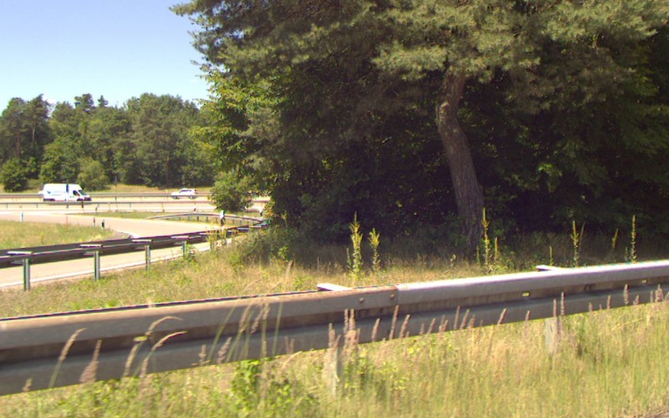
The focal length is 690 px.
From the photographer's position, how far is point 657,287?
4.86 metres

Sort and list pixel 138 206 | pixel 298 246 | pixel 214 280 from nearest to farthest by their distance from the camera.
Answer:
1. pixel 214 280
2. pixel 298 246
3. pixel 138 206

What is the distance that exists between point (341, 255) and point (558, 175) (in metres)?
5.29

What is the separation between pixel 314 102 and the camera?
42.2ft

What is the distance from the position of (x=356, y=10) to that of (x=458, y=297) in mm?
6294

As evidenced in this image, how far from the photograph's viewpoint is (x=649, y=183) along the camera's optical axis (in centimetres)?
1646

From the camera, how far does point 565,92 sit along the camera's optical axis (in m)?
13.6

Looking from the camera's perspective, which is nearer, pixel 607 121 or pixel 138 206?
pixel 607 121

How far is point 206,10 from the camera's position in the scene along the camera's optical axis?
40.9 feet

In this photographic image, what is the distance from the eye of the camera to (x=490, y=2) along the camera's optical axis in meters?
9.71

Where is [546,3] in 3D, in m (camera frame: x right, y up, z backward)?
(2.86, 2.68, -9.44)

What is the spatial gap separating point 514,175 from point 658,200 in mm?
3402

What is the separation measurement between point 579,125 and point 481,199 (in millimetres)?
2589

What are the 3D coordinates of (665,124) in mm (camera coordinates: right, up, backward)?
(6432, 1616, -13972)

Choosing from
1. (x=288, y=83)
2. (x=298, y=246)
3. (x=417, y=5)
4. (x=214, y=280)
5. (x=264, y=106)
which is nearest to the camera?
(x=214, y=280)

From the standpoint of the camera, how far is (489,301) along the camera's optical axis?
4525 mm

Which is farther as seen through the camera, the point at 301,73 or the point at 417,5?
the point at 301,73

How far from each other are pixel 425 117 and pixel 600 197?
13.2ft

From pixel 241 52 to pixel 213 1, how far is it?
2.85m

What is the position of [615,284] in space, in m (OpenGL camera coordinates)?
(2.03, -0.52, -5.27)

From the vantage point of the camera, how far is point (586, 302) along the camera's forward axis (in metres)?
4.97

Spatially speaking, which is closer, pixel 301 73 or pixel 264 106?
pixel 301 73

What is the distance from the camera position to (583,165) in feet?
43.7
